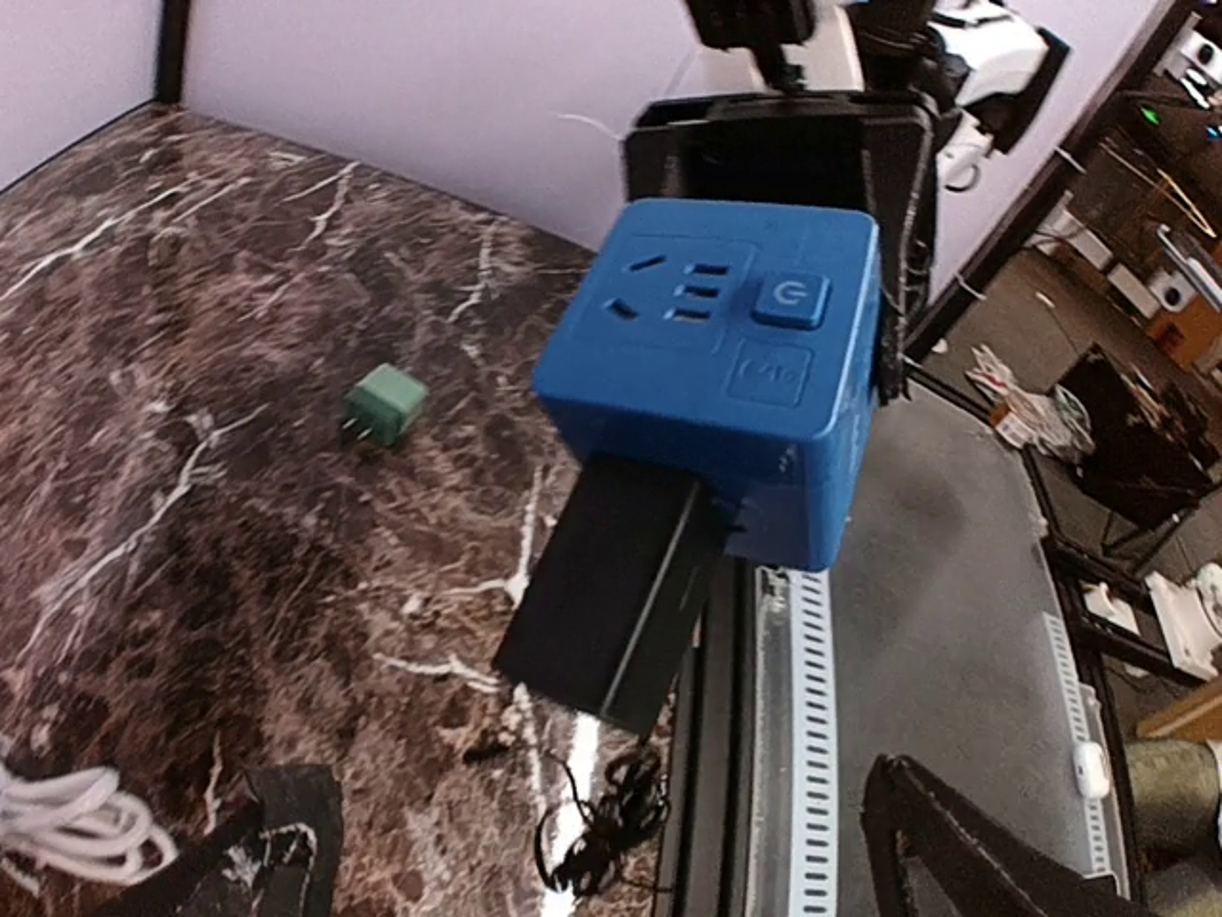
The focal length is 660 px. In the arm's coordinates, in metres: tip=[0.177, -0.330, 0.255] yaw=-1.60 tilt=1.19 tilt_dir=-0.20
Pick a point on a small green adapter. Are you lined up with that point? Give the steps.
Small green adapter: at (384, 402)
Spot straight below the gripper: (413, 892)
Gap right in the picture ~ -0.064 m
Gap up in the picture ~ 0.281 m
Picture right, in the arm's axes = (cos(yaw), sin(yaw)) = (cos(-1.60), sin(-1.60)) = (-0.029, -1.000)
Picture up, in the arm's axes = (-sin(yaw), cos(yaw)) = (1.000, -0.029)
Move = gap right * picture right + gap up * picture up = -0.064 * (-0.029, -1.000) + 0.281 * (1.000, -0.029) = (0.283, 0.056) m
Target = tip + move = (0.177, -0.330) + (0.283, 0.056) = (0.460, -0.274) m
Length of the move = sqrt(0.283**2 + 0.056**2) = 0.288 m
Lined up (within 0.02 m)? 0.288 >= 0.02, so no
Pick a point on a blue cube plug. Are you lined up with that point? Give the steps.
Blue cube plug: at (711, 352)
Spot straight below the gripper: (413, 892)
Gap right in the picture ~ 0.004 m
Gap up in the picture ~ 0.068 m
Picture right, in the arm's axes = (cos(yaw), sin(yaw)) = (cos(-1.60), sin(-1.60)) = (-0.029, -1.000)
Picture up, in the arm's axes = (-sin(yaw), cos(yaw)) = (1.000, -0.029)
Move = gap right * picture right + gap up * picture up = 0.004 * (-0.029, -1.000) + 0.068 * (1.000, -0.029) = (0.068, -0.006) m
Target = tip + move = (0.177, -0.330) + (0.068, -0.006) = (0.245, -0.336) m
Length of the move = sqrt(0.068**2 + (-0.006)**2) = 0.068 m
Lined up (within 0.02 m)? 0.068 >= 0.02, so no
